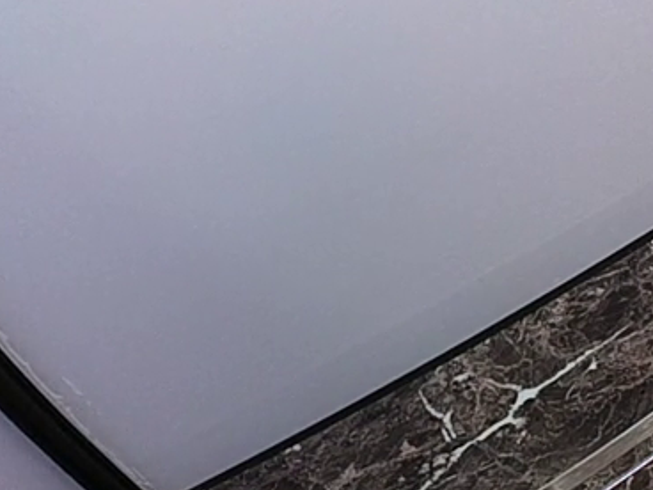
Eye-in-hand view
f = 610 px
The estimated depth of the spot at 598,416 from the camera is 39 centimeters.
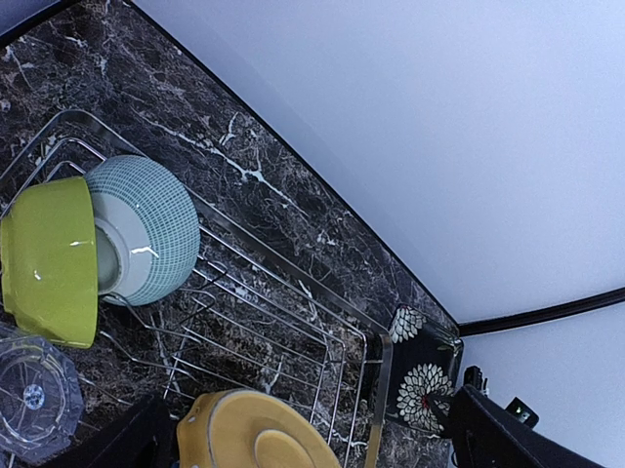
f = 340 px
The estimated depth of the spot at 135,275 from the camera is 19 centimeters.
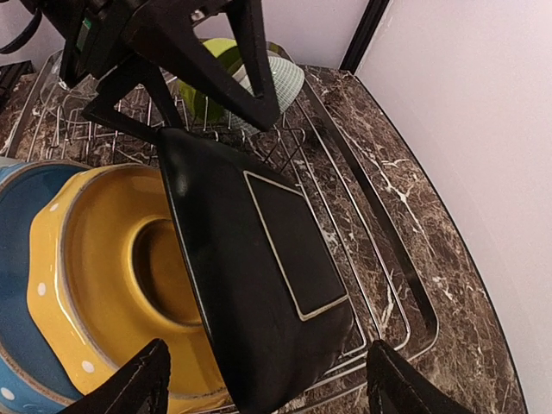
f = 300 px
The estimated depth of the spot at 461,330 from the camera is 31 centimeters.
